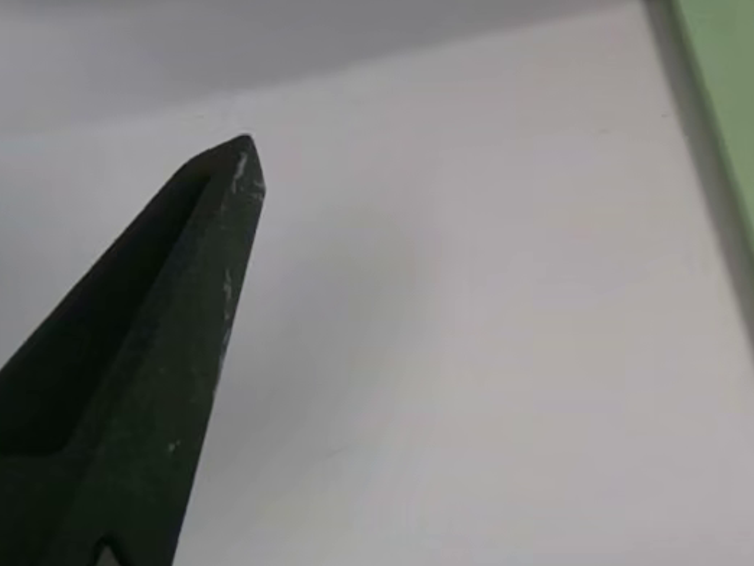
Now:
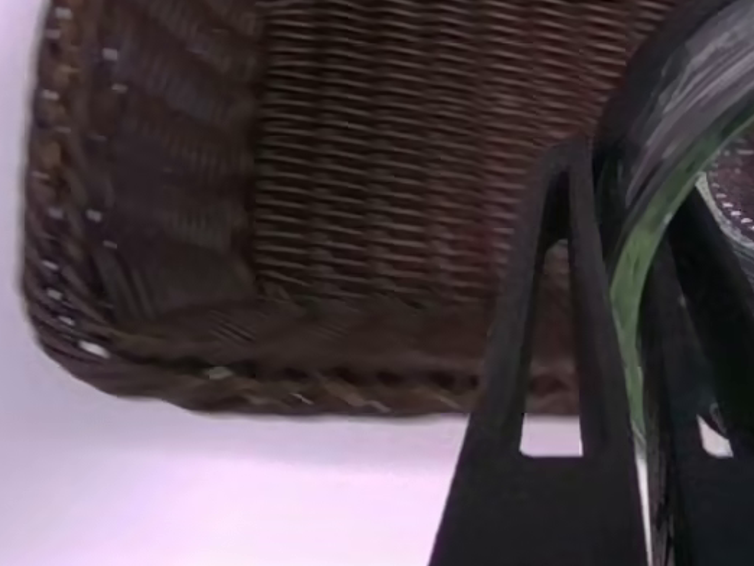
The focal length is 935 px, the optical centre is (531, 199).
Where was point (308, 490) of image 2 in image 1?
[280, 104]
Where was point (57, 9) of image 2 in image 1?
out of view
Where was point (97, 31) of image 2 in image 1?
out of view
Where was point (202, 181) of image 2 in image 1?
out of view
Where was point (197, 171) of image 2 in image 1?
out of view
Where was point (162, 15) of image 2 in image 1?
out of view
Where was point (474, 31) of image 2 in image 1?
out of view
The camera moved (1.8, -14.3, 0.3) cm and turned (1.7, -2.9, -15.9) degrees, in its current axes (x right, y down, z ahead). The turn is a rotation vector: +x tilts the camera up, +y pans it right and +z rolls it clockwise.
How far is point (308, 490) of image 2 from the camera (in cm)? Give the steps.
Match in image 1: (280, 104)
Lens distortion: small
Corrected for the turn = (280, 104) rotated by (-1.7, 2.9, 15.9) degrees = (361, 75)
Shift in y = 75 - 490 = -415 px
Pixels from centre = 75 - 199 = -124 px
Depth = (focal length * move down - pixels from centre * move ahead) / shift = (935 * (-14.3) - (-124) * 0.3) / (-415) = (-13370.5 - (-37.2)) / (-415) = -13333.3 / (-415) = 32.1 cm
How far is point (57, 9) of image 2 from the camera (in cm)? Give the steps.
Match in image 1: out of view, so can't triangulate
Estimated depth ~ 25.3 cm
